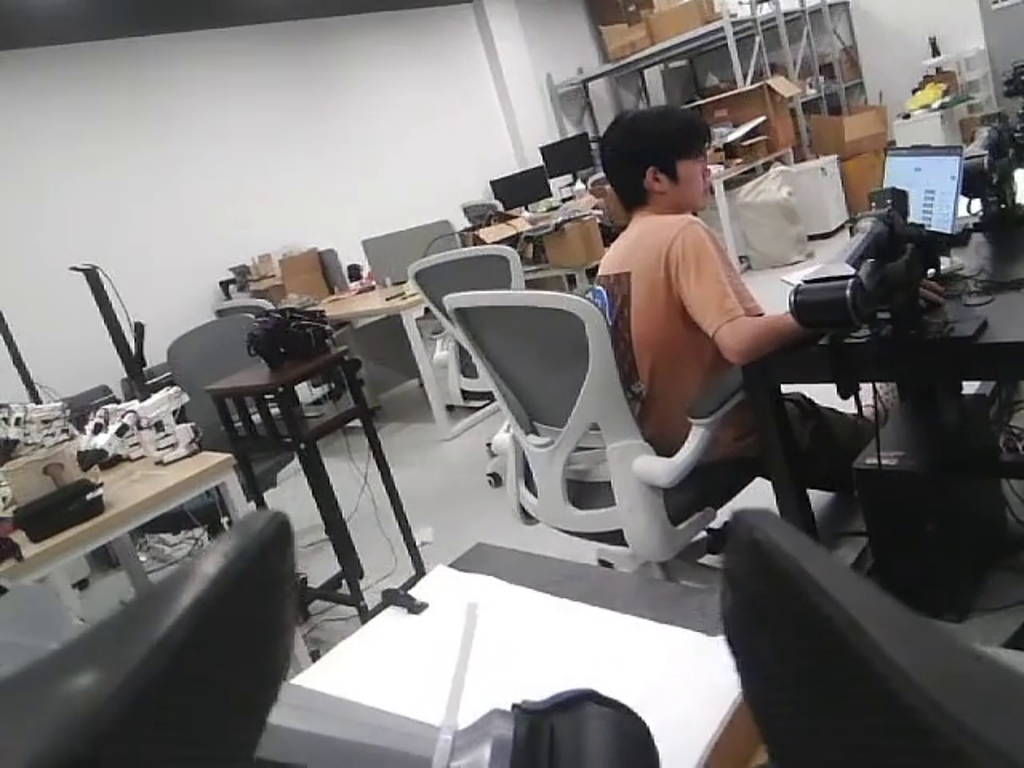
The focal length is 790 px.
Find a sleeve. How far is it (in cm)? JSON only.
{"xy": [709, 287], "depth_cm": 154.5}
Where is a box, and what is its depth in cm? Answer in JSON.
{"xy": [855, 135], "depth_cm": 562.9}
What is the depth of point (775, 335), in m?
1.456
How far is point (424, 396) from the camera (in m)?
4.668
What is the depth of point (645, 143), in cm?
167.6
